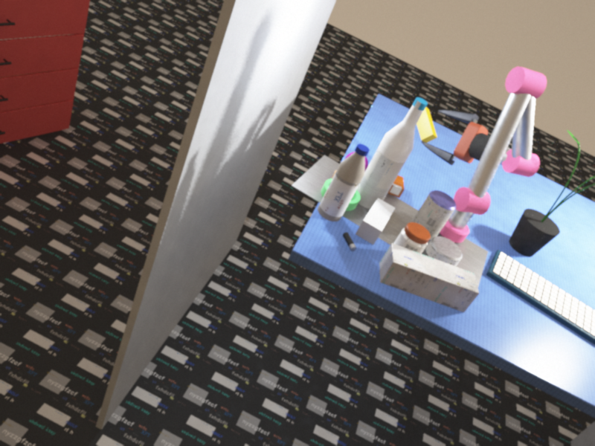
Operator: How far is the bottle at x=343, y=185 from me, looking through this camera in feet? Format: JSON
Robot: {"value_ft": 4}
Operator: How far is the can at x=444, y=250 from me, looking through this camera in feet? Format: JSON
Robot: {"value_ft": 5}
Operator: How far is the spot at pixel x=456, y=251 from me, looking through this camera in feet? Format: JSON
Robot: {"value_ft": 5}
